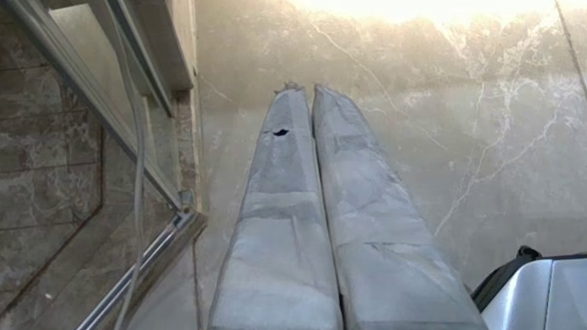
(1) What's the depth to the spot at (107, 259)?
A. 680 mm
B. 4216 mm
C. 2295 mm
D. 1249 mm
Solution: A. 680 mm
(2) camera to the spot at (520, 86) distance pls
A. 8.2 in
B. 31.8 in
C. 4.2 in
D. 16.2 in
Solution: B. 31.8 in
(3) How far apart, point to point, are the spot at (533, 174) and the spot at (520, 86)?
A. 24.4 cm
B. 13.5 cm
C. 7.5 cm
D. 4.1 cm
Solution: B. 13.5 cm
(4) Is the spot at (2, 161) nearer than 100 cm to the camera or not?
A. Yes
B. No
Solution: A. Yes
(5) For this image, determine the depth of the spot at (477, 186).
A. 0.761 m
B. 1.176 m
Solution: A. 0.761 m
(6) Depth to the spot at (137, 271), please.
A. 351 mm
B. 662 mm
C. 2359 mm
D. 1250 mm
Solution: B. 662 mm
